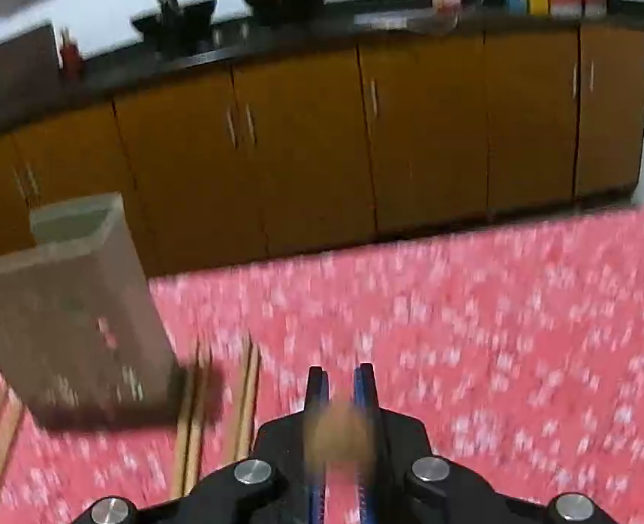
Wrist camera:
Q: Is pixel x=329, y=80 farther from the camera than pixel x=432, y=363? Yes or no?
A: yes
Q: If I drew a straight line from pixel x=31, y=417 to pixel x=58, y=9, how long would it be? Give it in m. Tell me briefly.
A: The distance is about 1.91 m.
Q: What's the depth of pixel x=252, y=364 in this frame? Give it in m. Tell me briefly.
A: About 0.34 m.
